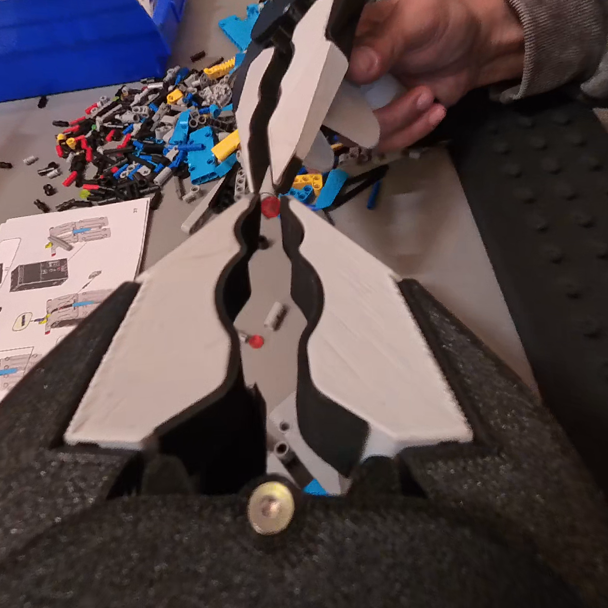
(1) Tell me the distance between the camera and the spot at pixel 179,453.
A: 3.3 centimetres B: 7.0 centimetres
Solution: B: 7.0 centimetres
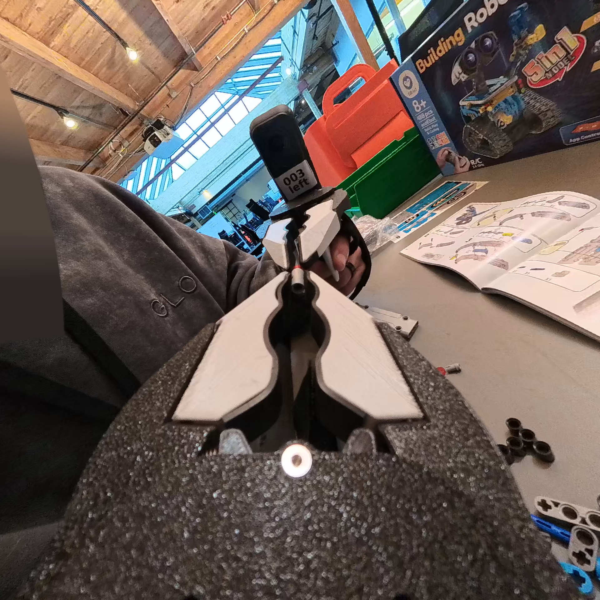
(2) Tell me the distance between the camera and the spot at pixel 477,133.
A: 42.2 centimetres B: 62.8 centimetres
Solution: A: 42.2 centimetres
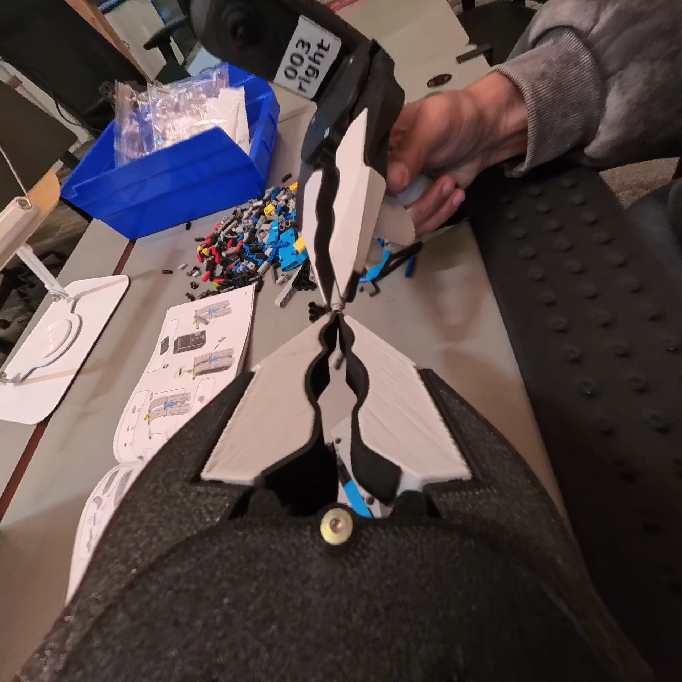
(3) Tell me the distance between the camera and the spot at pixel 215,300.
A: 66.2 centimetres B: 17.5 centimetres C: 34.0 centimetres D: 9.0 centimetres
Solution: C: 34.0 centimetres
